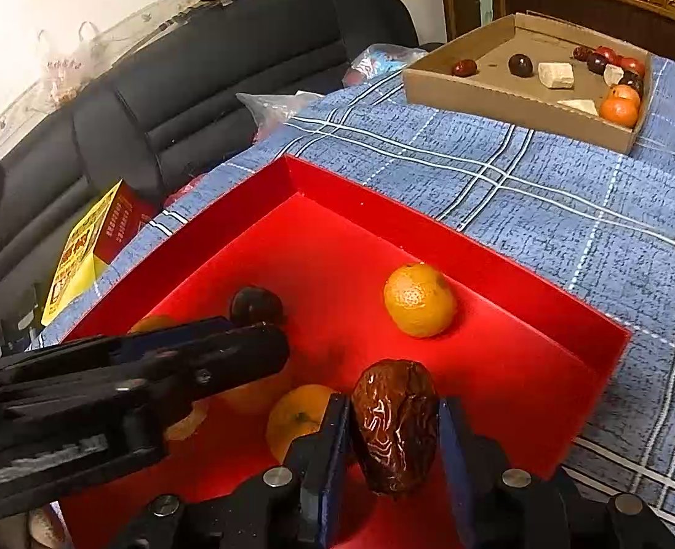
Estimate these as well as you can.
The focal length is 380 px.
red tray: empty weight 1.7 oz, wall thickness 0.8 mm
### Find the distance between the blue plaid tablecloth located at (673,276) and the camera. Roughly is fine. Use a full sentence.
Along the camera's viewing axis, the blue plaid tablecloth located at (673,276) is 15 centimeters out.

### distance camera the shallow red cardboard tray located at (458,257)
Roughly is fine. Use a full sentence.
Relative to the camera, the shallow red cardboard tray located at (458,257) sits at a depth of 18 centimeters.

### Is the wrinkled dark-brown dried date located at (395,424) or is the small orange mandarin located at (298,418) the farther one from the camera? Use a full sentence.
Ranking the wrinkled dark-brown dried date located at (395,424) and the small orange mandarin located at (298,418) by depth, the farther comes out as the small orange mandarin.

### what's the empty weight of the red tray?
The red tray weighs 1.7 oz when empty.

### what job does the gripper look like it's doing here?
picking up and sorting food items

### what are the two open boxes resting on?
a blue plaid tablecloth

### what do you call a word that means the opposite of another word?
an antonym

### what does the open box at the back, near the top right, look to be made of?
It looks like plain brown cardboard.

